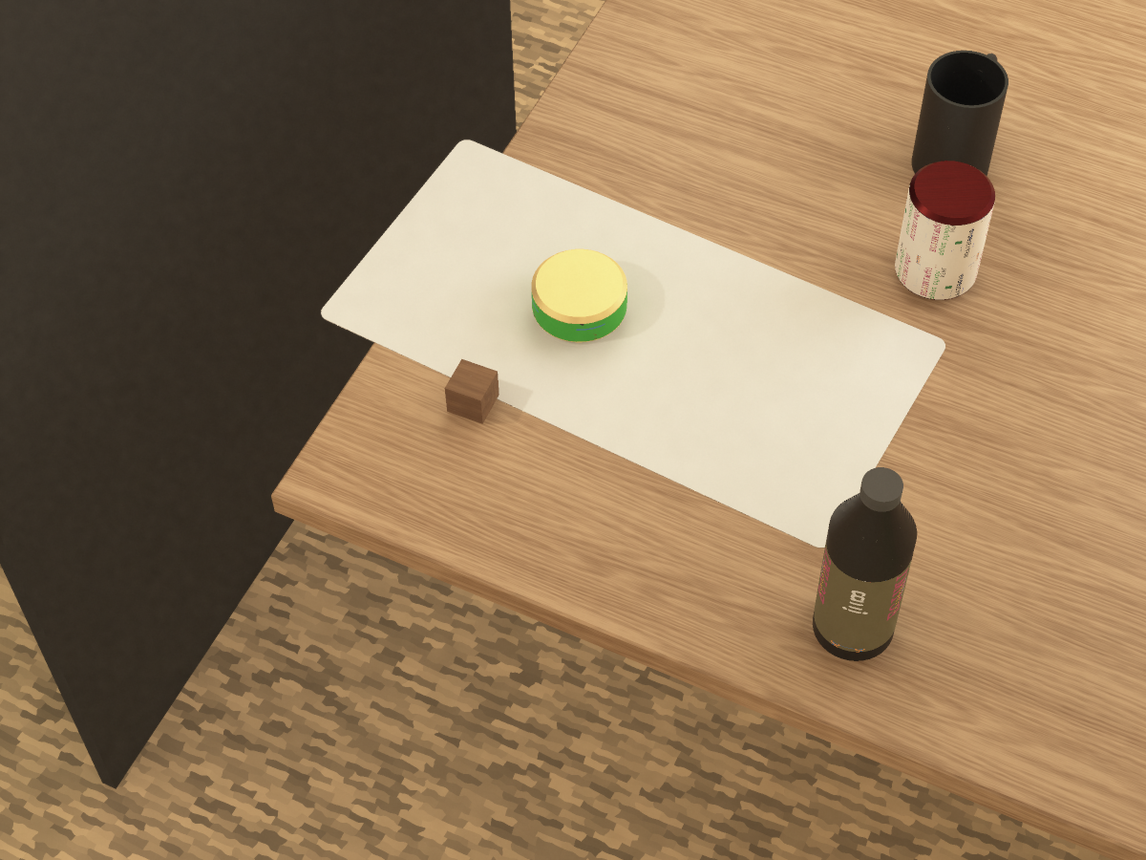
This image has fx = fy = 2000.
**Question:** From this vantage point, how far off is the can seen at (944, 229) (meters)? Roughly is fine.
**Answer:** 1.7m

**Question:** Is it the case that the bottle seen at (864, 569) is closer to the camera than the spot at pixel (603, 433)?
**Answer:** yep

**Question:** What's the depth of the mug seen at (960, 122) in this frame (meters)? Roughly is fine.
**Answer:** 1.8m

**Question:** How far are the mug seen at (960, 122) and the bottle seen at (864, 569) from each other (meters)? Roughly is fine.
**Answer:** 0.5m

